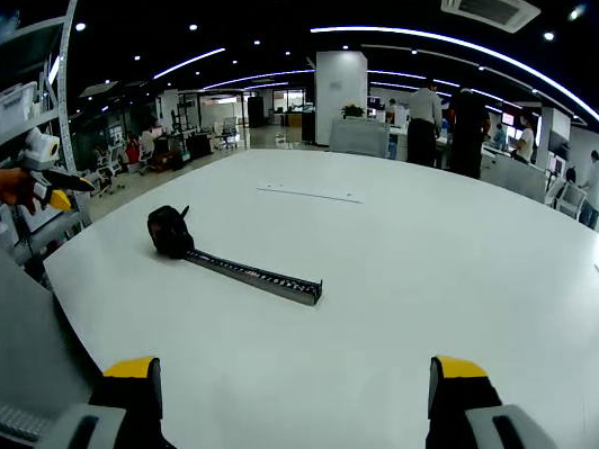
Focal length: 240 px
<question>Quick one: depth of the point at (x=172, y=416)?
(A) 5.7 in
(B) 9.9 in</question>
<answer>A</answer>
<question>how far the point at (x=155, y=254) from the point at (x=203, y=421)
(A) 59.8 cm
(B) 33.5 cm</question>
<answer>B</answer>
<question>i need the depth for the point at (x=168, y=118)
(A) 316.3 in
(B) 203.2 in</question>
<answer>B</answer>
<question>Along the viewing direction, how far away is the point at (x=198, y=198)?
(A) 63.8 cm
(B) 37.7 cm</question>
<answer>A</answer>
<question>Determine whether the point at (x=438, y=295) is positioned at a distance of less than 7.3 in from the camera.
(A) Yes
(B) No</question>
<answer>B</answer>
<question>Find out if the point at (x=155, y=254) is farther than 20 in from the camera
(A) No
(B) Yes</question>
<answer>A</answer>
